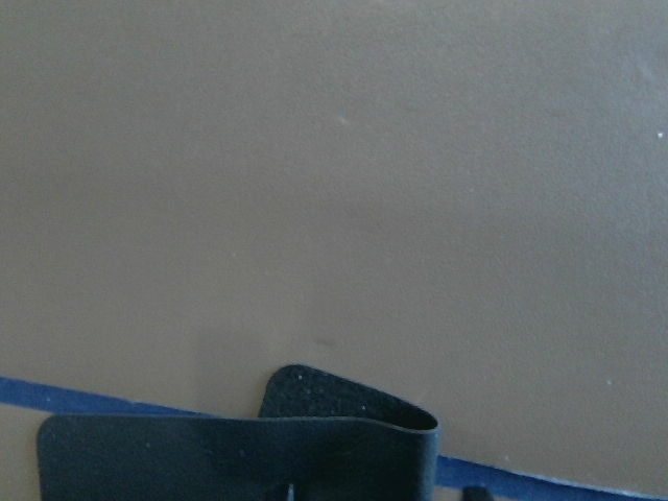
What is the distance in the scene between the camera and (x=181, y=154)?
0.17 m

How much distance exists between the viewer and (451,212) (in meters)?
0.15

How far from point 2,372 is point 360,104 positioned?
0.17 m

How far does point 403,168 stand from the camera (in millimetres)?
157

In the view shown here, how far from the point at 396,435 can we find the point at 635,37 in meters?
0.14

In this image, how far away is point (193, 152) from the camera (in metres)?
0.17

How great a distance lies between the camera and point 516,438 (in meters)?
0.15

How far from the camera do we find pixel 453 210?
0.507ft

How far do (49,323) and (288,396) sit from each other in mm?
94

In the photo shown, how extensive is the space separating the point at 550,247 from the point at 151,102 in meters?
0.14

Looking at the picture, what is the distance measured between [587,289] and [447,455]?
0.07 m

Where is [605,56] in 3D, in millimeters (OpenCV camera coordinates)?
(82, -58, 146)

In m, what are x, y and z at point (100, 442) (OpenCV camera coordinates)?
(-0.081, 0.066, 0.166)

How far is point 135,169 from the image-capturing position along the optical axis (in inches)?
6.73

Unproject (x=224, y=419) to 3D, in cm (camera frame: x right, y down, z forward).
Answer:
(-3.5, 5.5, 15.5)

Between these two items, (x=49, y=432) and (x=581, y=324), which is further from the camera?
(x=49, y=432)

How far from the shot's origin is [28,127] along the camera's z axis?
177 mm

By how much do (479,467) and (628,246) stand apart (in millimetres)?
83

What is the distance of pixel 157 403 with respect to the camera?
0.564ft

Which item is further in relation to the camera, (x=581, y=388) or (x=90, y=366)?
(x=90, y=366)
